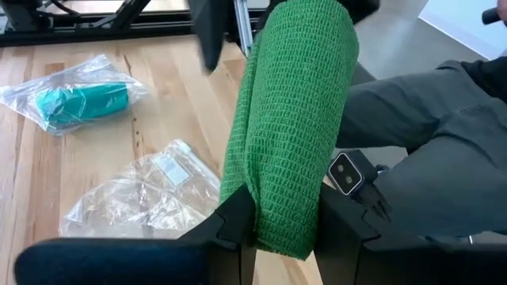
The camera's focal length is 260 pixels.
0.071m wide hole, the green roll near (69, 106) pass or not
yes
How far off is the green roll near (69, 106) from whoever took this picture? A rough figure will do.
0.32m
